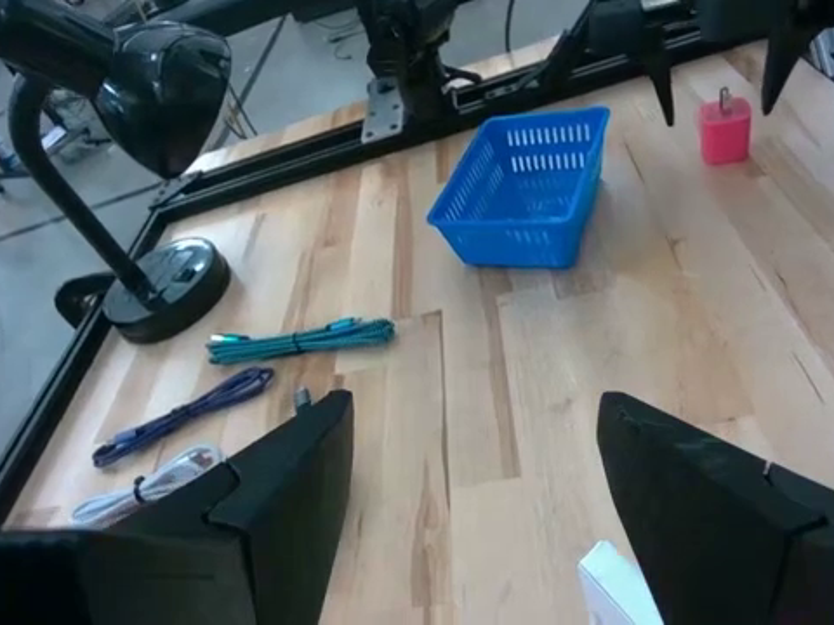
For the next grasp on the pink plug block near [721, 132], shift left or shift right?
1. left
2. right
2. right
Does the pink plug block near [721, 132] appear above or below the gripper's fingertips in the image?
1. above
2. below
1. above
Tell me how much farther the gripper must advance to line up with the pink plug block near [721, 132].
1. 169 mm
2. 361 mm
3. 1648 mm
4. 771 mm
2. 361 mm
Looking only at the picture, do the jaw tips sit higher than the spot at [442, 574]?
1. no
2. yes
2. yes
